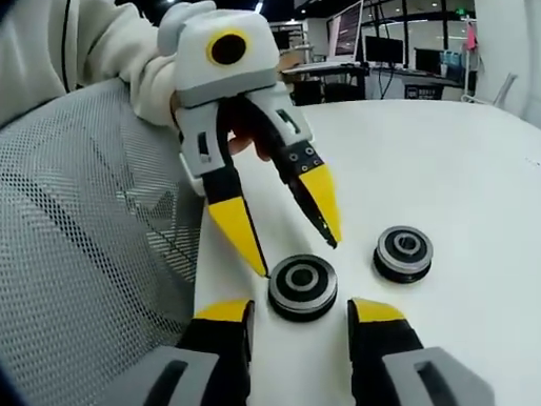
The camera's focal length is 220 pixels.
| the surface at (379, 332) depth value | 0.07 metres |
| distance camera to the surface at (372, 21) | 3.14 metres |
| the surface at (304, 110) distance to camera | 0.52 metres |
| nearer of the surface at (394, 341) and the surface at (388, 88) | the surface at (394, 341) |
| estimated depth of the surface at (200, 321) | 0.09 metres |
